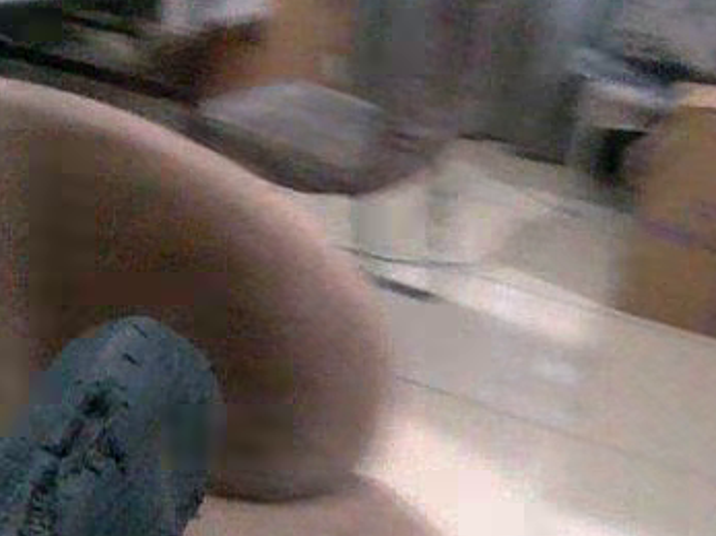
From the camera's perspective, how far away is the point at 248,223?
70.9 cm

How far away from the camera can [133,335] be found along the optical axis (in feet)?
0.30

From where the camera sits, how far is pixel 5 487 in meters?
0.07

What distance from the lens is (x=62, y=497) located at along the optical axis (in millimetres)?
69

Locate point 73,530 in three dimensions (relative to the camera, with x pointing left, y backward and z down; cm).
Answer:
(2.3, -6.9, 2.1)

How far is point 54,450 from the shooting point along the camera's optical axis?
7.1 centimetres

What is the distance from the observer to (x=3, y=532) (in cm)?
6.4

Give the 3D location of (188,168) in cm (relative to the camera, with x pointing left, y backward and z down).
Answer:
(14.0, -71.5, -8.2)

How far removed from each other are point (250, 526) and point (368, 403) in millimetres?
143

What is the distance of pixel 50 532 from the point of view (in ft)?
0.22

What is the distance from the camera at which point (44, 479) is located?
0.225ft

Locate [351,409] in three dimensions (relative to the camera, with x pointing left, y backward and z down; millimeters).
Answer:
(5, -731, 124)

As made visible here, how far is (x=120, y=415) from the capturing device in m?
0.08
